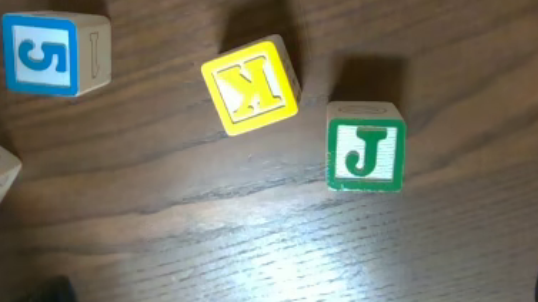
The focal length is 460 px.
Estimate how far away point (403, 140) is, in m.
0.18
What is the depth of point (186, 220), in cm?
22.9
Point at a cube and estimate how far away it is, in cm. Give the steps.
Position in the image: (250, 77)
Edges: (239, 49), (268, 125)
Size in pixels = √((268 - 239)² + (125 - 49)²) = 81 px
Physical size ≈ 3.1 cm
Depth = focal length · physical size / size in pixels = 460 · 3.1 / 81 = 17.6 cm
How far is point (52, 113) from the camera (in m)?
0.22
